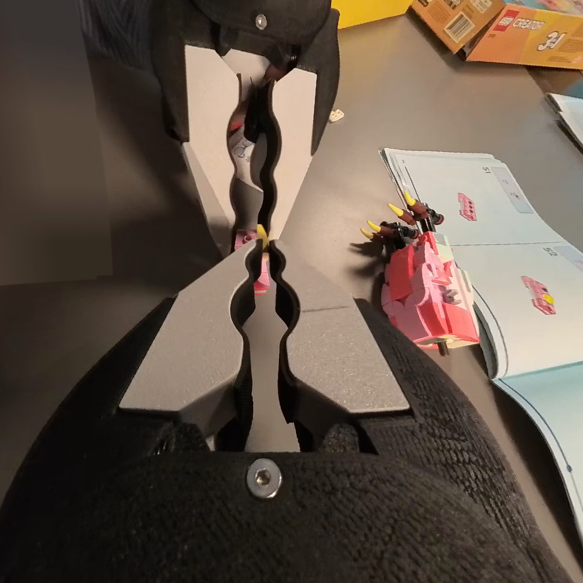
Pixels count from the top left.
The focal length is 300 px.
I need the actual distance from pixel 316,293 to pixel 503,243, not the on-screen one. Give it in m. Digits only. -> 0.218
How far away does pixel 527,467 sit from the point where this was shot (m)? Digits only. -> 0.182
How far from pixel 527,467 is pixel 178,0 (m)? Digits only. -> 0.286
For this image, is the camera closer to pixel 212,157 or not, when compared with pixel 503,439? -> Yes.
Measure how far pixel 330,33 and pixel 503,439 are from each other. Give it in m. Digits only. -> 0.237
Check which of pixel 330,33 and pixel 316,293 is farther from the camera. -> pixel 330,33
